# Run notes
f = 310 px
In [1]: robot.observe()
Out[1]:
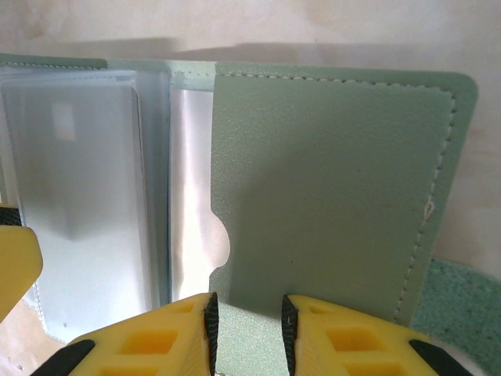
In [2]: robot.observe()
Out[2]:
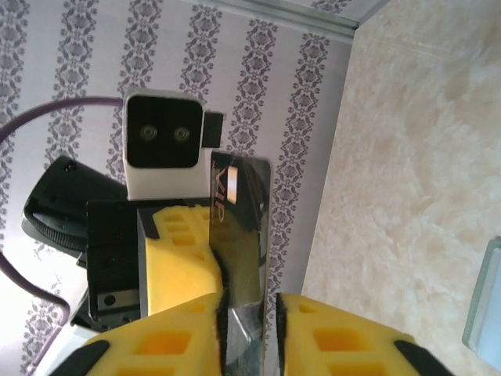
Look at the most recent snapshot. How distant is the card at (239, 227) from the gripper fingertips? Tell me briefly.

roughly 2.5cm

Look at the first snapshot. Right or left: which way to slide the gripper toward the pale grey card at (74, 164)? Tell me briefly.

Left, that's it.

